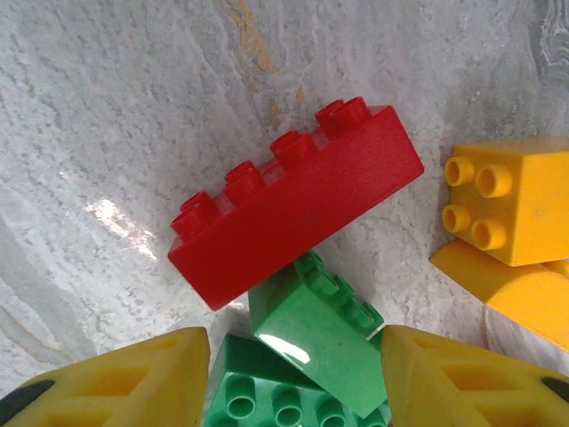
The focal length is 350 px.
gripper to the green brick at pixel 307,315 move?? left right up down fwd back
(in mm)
right 3; up 8; forward 3
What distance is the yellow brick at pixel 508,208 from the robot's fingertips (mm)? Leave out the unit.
70
